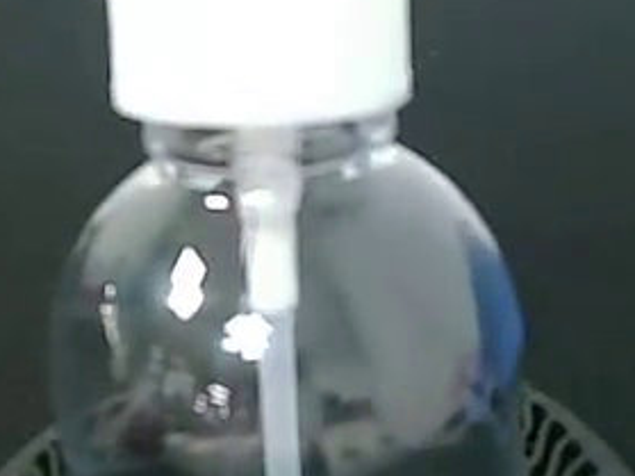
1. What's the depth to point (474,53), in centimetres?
30.4 centimetres
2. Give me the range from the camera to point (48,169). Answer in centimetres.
25.4 centimetres
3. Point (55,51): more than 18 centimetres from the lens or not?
yes
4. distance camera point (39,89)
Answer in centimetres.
28.5 centimetres
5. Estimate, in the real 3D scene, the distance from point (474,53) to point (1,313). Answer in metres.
0.159 metres
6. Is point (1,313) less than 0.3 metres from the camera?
yes
